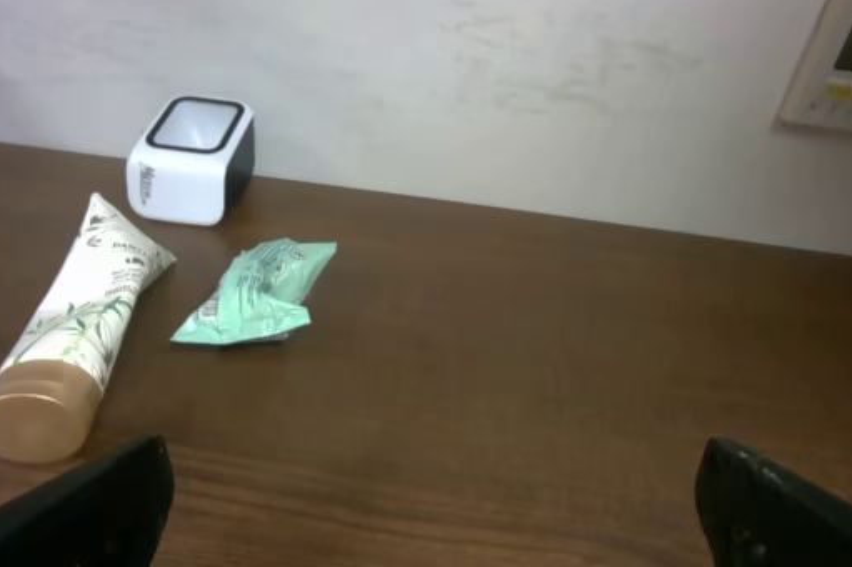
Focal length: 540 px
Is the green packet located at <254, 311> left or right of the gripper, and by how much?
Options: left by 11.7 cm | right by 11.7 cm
left by 11.7 cm

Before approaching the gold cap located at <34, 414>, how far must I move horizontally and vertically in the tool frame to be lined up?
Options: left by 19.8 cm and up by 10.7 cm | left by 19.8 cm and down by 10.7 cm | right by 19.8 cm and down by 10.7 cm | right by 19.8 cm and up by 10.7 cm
left by 19.8 cm and down by 10.7 cm

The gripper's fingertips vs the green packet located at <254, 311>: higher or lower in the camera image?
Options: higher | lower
lower

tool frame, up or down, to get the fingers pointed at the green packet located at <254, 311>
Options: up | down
down

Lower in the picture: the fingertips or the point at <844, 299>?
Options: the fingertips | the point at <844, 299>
the fingertips

